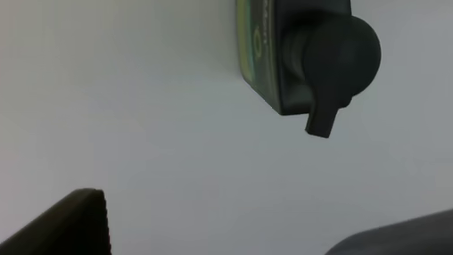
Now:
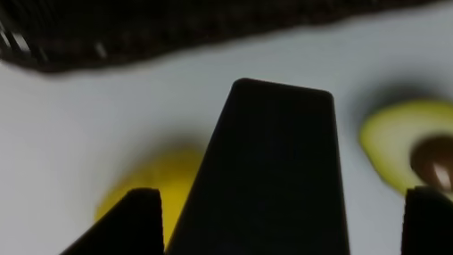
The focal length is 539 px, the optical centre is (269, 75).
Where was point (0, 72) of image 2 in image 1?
out of view
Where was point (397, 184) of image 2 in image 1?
out of view
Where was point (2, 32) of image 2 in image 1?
out of view
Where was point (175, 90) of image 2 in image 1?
out of view
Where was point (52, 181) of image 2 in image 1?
out of view
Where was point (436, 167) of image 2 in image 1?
out of view
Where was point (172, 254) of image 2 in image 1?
on the gripper
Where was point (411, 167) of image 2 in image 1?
out of view
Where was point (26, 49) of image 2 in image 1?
out of view
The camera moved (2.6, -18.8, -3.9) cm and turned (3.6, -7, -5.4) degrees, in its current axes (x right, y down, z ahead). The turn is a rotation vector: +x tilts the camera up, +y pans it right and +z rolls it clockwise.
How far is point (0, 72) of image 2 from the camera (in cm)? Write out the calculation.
In image 1: out of view, so can't triangulate
Depth ≈ 33.5 cm
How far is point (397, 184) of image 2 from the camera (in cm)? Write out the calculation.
In image 1: out of view, so can't triangulate
Depth ≈ 34.7 cm
